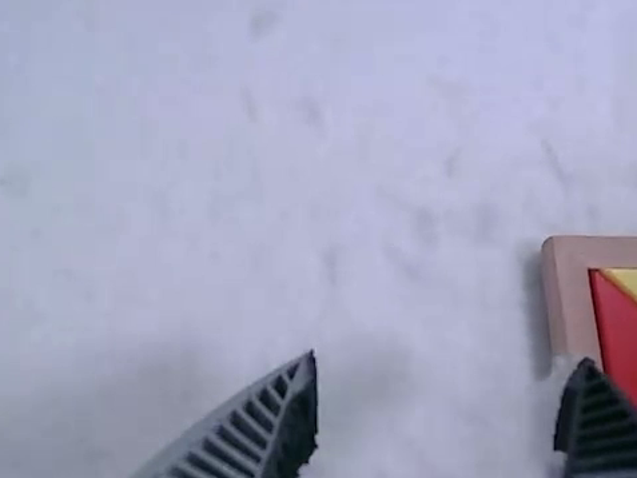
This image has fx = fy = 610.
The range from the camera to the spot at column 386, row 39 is 178 mm.
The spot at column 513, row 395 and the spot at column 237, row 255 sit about 77 mm from each other.
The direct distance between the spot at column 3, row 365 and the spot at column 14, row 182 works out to 46 mm.
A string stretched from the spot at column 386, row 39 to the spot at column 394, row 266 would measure 69 mm.
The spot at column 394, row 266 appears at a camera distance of 156 mm.
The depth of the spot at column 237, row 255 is 155 mm.
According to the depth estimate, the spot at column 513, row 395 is 148 mm from the camera.
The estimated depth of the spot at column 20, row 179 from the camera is 157 mm.
